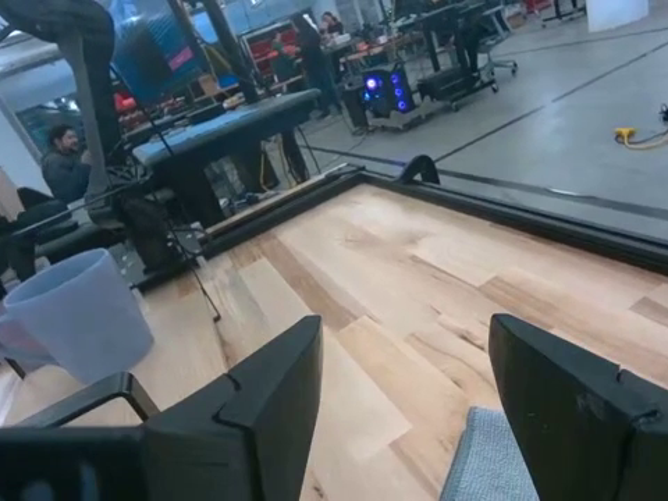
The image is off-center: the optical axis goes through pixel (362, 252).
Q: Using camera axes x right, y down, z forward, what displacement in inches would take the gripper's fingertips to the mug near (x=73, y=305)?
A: [-9.9, 1.0, 10.4]
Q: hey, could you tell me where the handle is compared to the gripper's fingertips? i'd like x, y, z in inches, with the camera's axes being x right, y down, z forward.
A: [-12.6, 2.7, 11.2]
